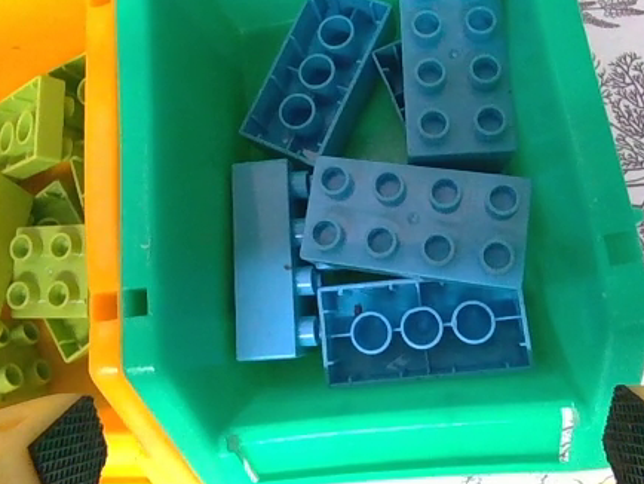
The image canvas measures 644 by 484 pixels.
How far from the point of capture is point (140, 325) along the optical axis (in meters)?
0.143

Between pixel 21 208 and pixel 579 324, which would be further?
pixel 21 208

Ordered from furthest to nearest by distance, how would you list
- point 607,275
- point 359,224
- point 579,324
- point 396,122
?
1. point 396,122
2. point 359,224
3. point 579,324
4. point 607,275

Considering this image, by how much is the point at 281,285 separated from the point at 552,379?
8.4 centimetres

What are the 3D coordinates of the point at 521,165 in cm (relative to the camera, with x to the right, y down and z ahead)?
(6.0, -2.3, 17.0)

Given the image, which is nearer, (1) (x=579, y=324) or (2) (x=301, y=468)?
(1) (x=579, y=324)

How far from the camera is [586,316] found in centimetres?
13.6

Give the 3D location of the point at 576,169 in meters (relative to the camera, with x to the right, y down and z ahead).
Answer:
(0.057, -0.016, 0.127)

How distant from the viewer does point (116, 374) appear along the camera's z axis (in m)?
0.146

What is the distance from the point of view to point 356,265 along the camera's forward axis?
0.543 feet

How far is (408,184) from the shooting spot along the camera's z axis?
0.165 m

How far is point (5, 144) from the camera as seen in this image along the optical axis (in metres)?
0.226

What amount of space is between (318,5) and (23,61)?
12.6 centimetres

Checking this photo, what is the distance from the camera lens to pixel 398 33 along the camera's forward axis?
0.205 meters

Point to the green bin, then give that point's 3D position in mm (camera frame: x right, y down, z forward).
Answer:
(388, 453), at (19, 59, 166)

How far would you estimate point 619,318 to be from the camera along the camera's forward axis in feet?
0.397

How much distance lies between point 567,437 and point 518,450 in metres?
0.014

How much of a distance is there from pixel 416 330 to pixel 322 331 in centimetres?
2.9
